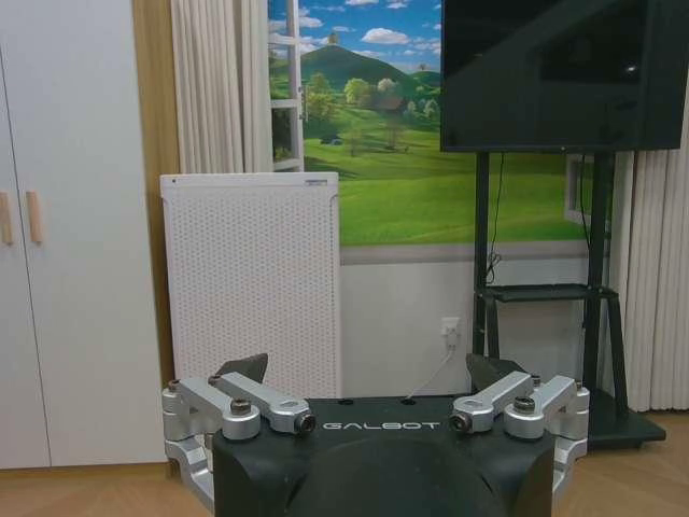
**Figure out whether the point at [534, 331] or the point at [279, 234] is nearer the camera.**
point at [279, 234]

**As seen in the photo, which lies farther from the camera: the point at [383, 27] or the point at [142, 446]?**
point at [383, 27]

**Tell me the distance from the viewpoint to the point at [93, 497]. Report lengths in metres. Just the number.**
1.39

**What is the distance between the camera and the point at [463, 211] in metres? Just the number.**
1.86

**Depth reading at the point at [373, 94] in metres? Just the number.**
1.78

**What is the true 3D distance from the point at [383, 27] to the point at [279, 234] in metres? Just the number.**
1.04

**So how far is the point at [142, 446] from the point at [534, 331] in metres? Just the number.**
1.67

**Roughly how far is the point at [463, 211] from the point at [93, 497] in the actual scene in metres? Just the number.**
1.74

